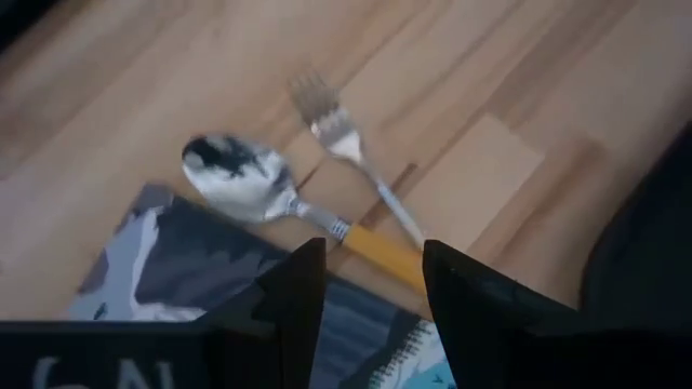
Which way should the gripper move sideways to bump into the spoon @ (x=233, y=178), left or right, from the camera's view?
[A] right
[B] left
Answer:
[B] left
Were the photo reflected across its vertical midline, where would the spoon @ (x=233, y=178) end up, left or right?
[A] left
[B] right
Answer:
[B] right
